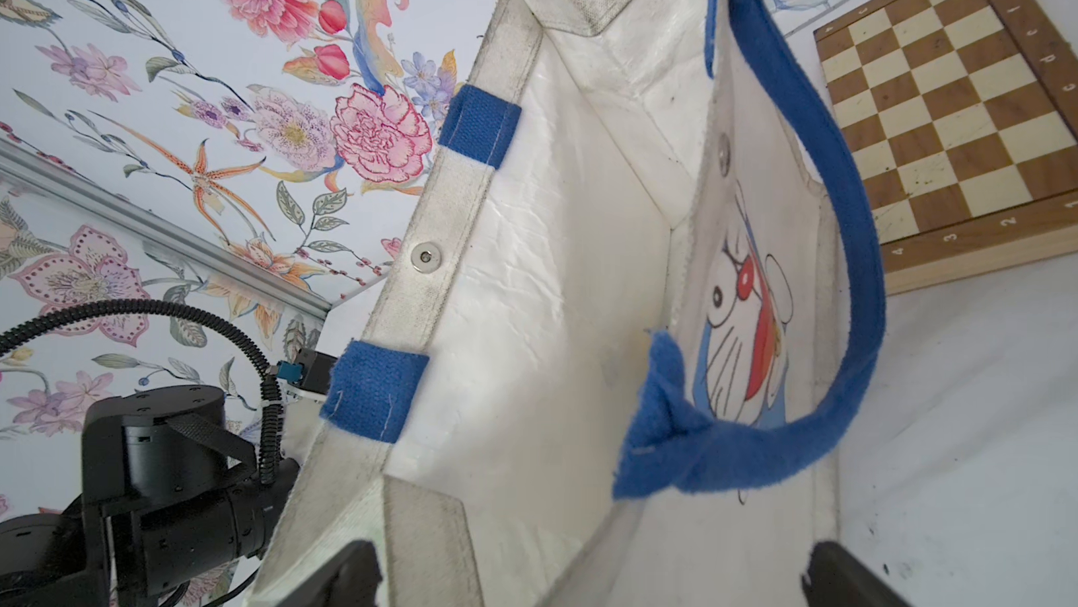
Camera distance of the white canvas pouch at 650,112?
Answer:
26.9 cm.
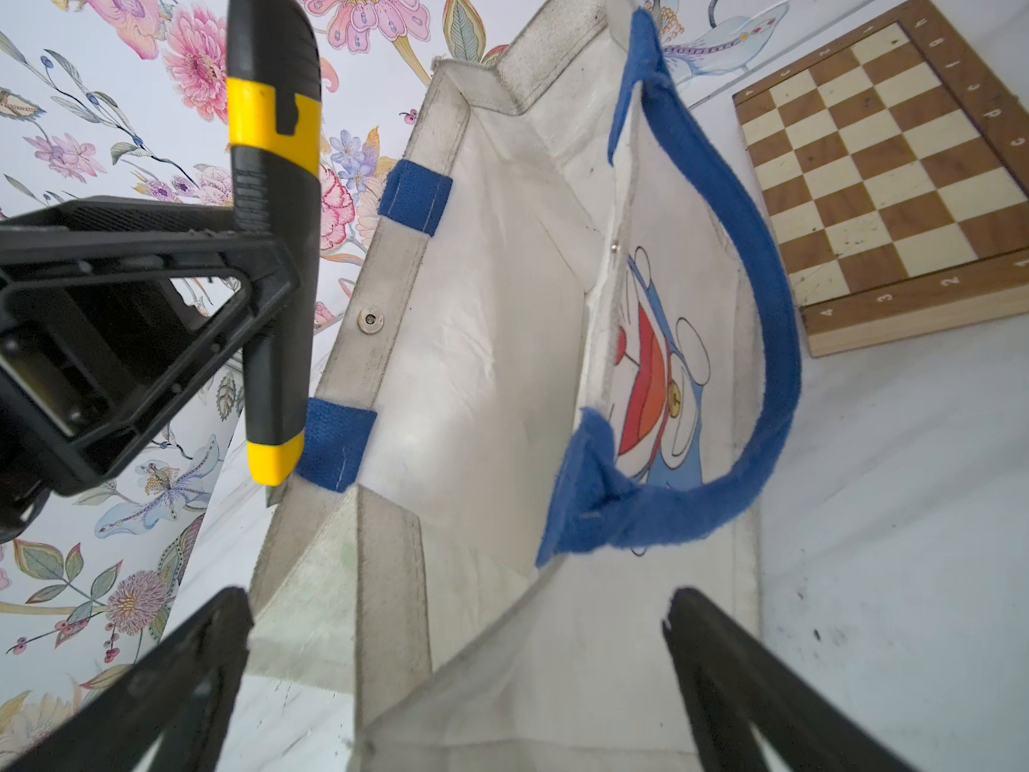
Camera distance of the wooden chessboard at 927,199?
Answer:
25.1 cm.
